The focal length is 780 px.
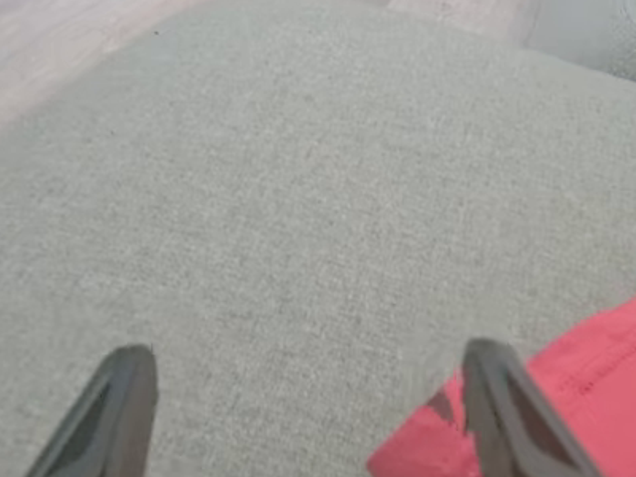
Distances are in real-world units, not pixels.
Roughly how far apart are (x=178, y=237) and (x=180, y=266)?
14mm

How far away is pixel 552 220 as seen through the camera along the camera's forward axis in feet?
0.95

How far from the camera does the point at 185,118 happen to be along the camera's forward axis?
315 mm

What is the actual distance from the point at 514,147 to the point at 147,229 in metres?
0.16

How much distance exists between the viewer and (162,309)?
22.8 centimetres

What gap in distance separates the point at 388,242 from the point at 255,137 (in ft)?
0.25

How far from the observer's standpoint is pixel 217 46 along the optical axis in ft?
1.23

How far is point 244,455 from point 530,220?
146 millimetres

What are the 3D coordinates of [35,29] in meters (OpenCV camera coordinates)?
(-0.392, -0.290, 1.068)

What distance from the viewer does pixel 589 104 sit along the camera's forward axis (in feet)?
1.23

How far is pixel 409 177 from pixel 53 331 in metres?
0.14

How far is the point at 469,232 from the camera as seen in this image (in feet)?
0.90

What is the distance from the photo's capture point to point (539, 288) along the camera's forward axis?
25.7 centimetres

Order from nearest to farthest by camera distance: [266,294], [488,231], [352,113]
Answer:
[266,294] < [488,231] < [352,113]

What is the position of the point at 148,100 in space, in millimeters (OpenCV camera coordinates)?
(-72, -58, 329)

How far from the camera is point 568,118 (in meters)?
0.36

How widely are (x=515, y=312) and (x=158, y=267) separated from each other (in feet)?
0.37

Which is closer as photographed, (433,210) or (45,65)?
(433,210)

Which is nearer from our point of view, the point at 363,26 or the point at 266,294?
the point at 266,294

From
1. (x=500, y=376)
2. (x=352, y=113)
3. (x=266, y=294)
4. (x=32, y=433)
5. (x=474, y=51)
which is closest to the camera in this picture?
(x=500, y=376)

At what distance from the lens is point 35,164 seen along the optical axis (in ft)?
0.94

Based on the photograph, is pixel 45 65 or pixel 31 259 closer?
pixel 31 259

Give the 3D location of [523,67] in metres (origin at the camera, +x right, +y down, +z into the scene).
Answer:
(0.104, -0.087, 0.400)
